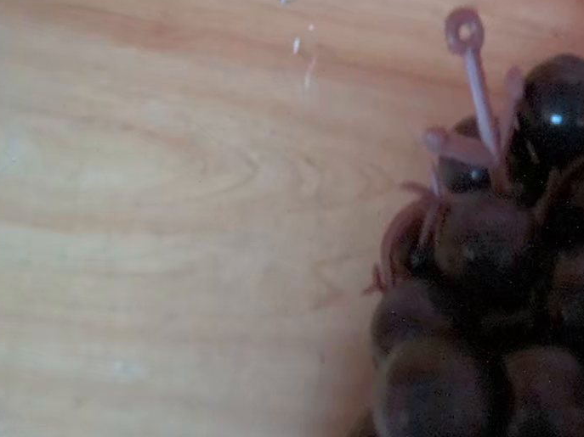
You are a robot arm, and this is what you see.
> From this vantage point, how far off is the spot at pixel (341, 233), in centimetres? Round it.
14
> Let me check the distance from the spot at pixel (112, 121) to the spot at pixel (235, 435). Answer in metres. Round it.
0.07
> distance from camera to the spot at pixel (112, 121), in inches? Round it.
6
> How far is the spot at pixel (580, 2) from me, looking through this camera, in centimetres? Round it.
13
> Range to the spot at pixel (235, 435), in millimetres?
135
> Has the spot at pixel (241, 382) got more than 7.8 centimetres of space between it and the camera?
Yes.
